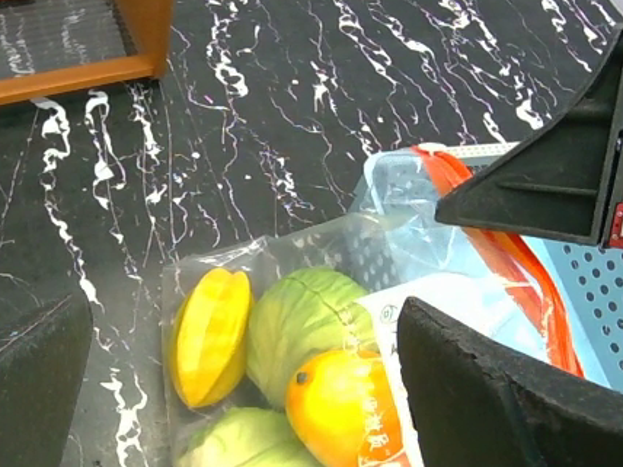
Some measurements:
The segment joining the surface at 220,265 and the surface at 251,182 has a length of 8 centimetres.
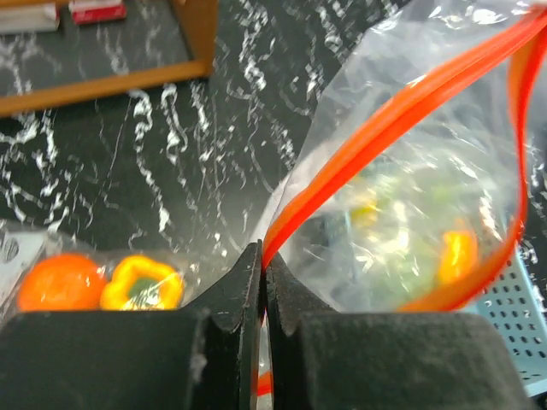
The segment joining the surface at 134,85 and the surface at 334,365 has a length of 47 centimetres.
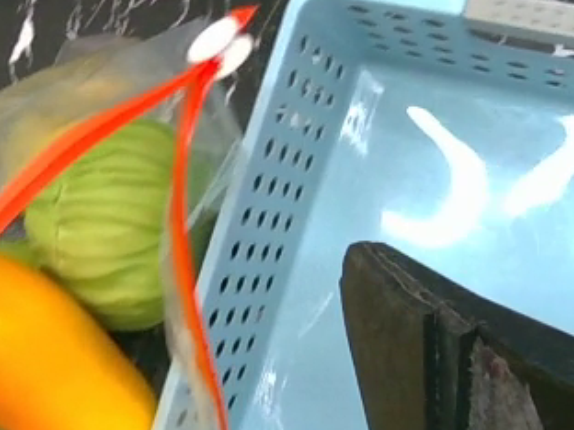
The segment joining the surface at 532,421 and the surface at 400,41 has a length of 25 centimetres.
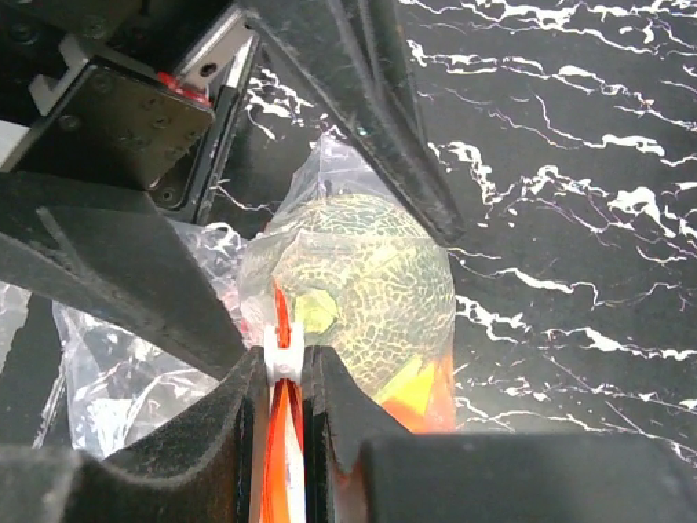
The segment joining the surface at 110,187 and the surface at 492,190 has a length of 37 centimetres.
